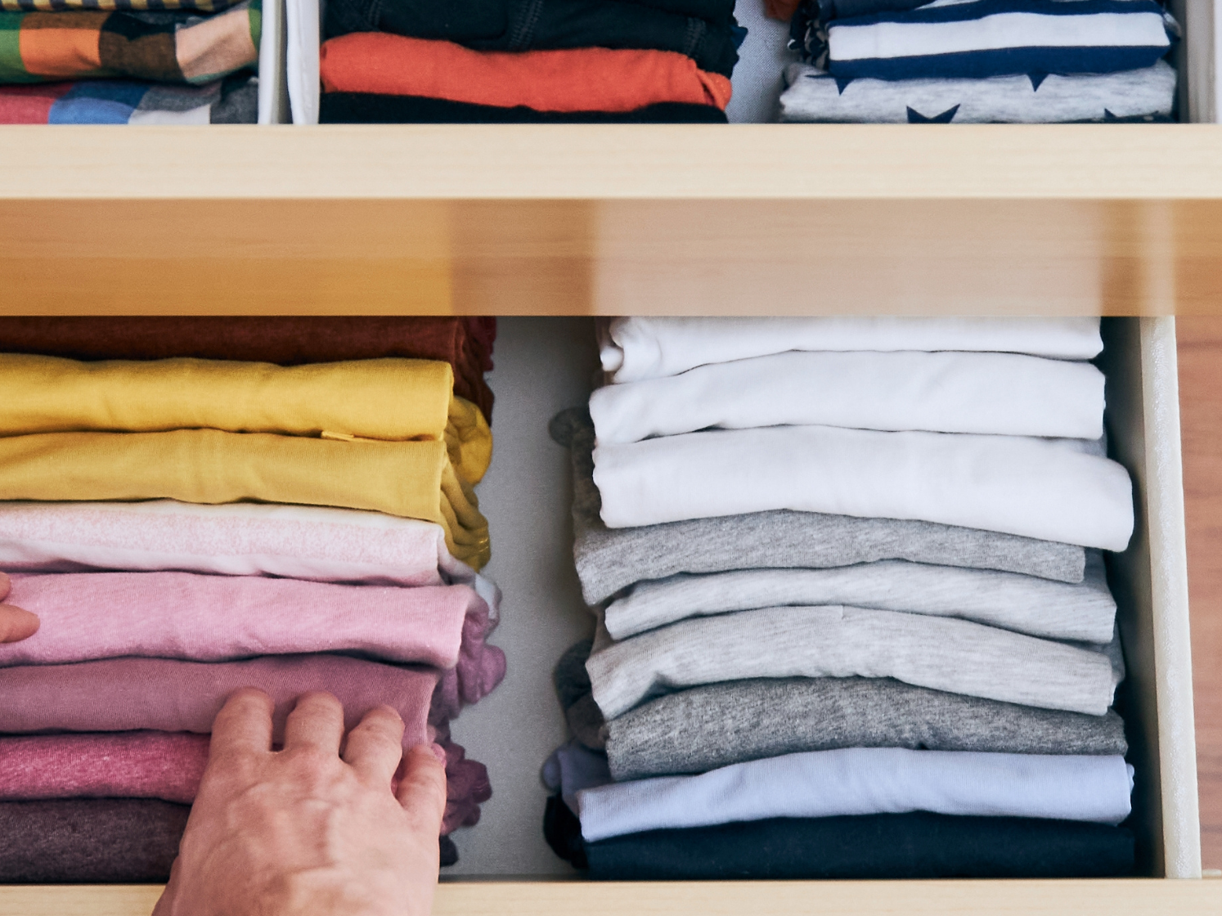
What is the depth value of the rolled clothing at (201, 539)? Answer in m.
It's about 0.910 m away.
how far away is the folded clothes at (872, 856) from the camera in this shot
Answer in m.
Looks like 0.878 m.
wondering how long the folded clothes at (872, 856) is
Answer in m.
I'd say 0.223 m.
